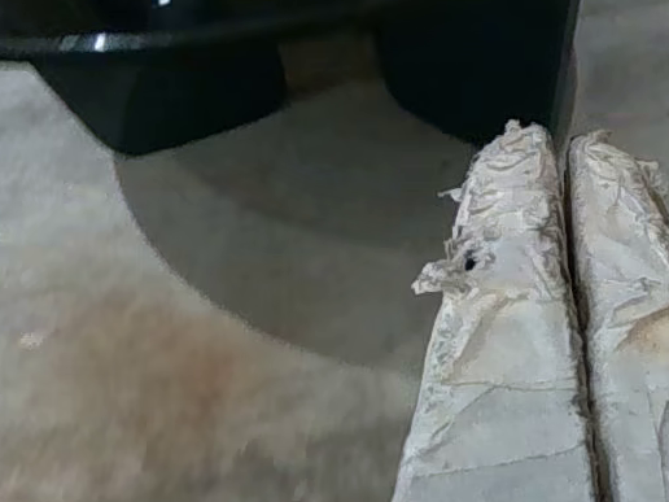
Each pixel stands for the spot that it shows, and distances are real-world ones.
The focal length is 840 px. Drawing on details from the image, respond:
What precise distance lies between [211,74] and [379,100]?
211 millimetres

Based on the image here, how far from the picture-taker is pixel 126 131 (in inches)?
42.27

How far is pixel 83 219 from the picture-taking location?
42.14 inches

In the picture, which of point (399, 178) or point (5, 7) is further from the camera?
point (399, 178)

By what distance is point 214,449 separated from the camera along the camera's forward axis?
83.5 cm

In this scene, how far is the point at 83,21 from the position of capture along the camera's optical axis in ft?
1.80

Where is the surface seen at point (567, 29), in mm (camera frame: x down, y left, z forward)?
(-216, -226, 775)

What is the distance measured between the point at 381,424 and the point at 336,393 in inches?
2.36

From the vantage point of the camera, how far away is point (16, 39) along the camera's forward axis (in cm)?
55.1

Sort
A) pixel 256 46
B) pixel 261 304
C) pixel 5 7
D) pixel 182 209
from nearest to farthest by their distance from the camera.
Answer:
pixel 256 46 → pixel 5 7 → pixel 261 304 → pixel 182 209

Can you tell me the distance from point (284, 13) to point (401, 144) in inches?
20.80

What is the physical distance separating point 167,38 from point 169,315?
476mm

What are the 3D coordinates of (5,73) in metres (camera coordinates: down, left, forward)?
(-0.259, 0.465, 1.289)

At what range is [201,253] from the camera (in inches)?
39.15

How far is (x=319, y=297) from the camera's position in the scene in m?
0.92

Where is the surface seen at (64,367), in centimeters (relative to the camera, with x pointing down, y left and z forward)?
(12.0, 27.5, 93.7)

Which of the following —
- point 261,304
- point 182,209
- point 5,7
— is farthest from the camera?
point 182,209

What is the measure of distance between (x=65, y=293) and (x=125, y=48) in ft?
1.74

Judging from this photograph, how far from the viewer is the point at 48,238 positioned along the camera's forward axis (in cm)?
106.4

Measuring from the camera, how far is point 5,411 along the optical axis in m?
0.92

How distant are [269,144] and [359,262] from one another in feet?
0.77

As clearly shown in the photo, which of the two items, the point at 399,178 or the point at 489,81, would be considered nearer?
the point at 489,81

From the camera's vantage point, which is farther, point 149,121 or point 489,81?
point 149,121
